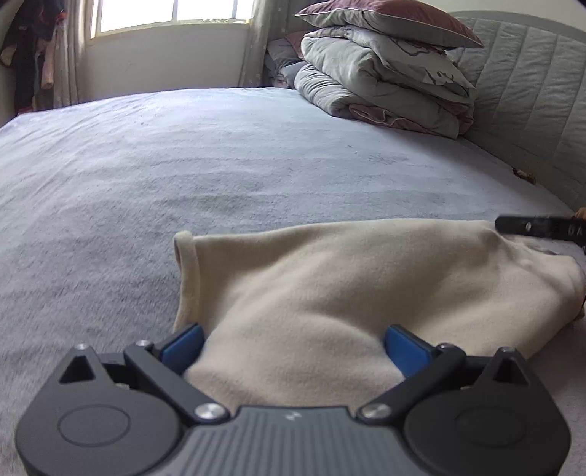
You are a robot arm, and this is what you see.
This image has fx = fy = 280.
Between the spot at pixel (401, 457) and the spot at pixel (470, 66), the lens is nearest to the spot at pixel (401, 457).
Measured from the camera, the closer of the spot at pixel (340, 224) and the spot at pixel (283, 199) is the spot at pixel (340, 224).
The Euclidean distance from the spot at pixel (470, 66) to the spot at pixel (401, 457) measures 131.7 centimeters.
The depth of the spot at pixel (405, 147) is 59.4 centimeters.
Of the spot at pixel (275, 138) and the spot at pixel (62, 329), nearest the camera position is the spot at pixel (62, 329).
